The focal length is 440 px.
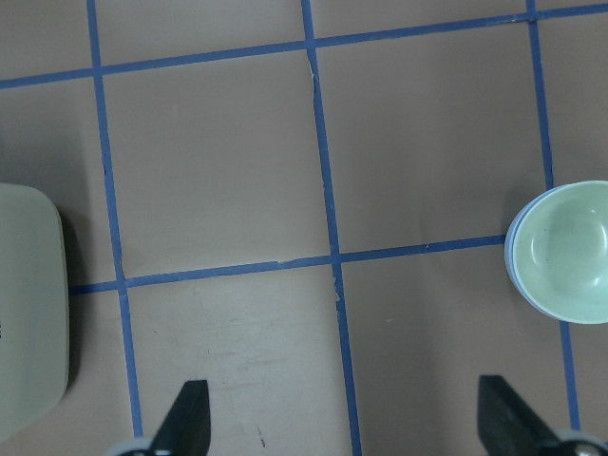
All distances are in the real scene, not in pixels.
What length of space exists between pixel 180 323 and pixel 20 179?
0.239 metres

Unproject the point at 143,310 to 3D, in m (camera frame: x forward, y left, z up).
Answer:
(0.493, 0.186, -0.093)

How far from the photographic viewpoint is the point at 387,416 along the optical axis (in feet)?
1.602

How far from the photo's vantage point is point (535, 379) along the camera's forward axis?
484 millimetres

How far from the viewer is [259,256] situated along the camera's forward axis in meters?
0.487

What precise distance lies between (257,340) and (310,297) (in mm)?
75

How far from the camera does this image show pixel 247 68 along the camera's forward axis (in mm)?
476

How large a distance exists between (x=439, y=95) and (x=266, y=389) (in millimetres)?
371

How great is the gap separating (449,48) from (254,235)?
0.945ft

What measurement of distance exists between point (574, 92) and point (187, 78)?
41.2 cm

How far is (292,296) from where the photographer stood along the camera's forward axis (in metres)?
0.487

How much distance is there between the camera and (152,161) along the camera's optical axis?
485 millimetres

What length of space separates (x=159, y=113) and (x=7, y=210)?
0.174 metres

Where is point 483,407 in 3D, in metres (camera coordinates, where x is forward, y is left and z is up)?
(0.133, -0.051, -0.054)

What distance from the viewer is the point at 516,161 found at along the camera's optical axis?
47.5cm

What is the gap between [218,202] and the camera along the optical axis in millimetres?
486

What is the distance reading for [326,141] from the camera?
47.9cm

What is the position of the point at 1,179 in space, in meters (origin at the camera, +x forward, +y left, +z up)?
(0.490, 0.344, 0.053)
